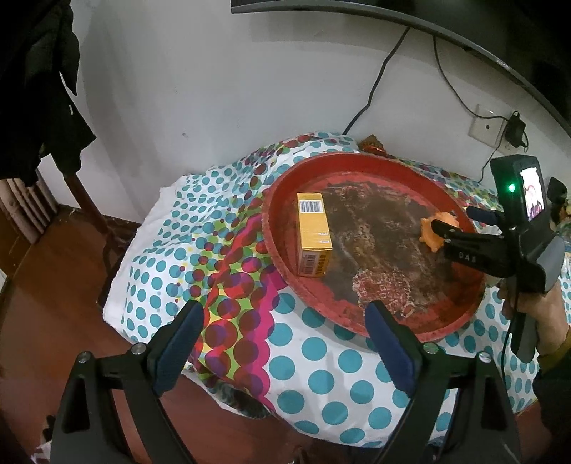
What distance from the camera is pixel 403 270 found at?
0.249 m

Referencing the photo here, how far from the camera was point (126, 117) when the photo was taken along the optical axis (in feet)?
1.679

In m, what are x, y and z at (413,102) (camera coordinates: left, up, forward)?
(-0.272, 0.294, 0.333)

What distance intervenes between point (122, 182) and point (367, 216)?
1.018m

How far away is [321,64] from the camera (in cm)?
33.3

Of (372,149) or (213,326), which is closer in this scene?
(213,326)

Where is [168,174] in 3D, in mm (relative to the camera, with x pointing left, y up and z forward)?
(415, 245, 680)

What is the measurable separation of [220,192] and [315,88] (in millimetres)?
347

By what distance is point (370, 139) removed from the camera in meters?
0.425

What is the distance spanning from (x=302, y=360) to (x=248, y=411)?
14.72 inches

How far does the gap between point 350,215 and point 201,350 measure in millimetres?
261

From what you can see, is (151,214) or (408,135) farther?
(151,214)

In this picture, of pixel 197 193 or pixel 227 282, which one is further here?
pixel 197 193

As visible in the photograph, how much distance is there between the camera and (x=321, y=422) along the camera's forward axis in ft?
0.488

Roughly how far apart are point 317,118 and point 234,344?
0.464 m

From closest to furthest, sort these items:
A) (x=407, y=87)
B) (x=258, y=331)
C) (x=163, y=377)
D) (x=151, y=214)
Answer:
(x=163, y=377) → (x=258, y=331) → (x=407, y=87) → (x=151, y=214)

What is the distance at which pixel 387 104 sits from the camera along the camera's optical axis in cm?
35.9

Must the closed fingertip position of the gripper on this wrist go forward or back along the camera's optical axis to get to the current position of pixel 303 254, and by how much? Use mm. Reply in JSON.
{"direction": "forward", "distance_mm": 83}

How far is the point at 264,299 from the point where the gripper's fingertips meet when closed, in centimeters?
10.4

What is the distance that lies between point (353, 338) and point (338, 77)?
461 millimetres

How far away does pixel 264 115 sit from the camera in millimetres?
456

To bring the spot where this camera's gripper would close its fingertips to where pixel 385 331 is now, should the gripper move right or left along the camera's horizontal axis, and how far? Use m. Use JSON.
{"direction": "right", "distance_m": 0.045}

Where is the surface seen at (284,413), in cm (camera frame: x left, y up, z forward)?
(0.0, -15.8, 15.7)

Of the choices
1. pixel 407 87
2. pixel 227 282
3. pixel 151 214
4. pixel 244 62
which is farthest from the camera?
pixel 151 214

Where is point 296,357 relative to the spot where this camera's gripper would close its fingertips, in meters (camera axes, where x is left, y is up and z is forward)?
(-0.011, -0.075, 0.058)

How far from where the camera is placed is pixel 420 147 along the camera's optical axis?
0.403 meters

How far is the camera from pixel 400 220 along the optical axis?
0.999 ft
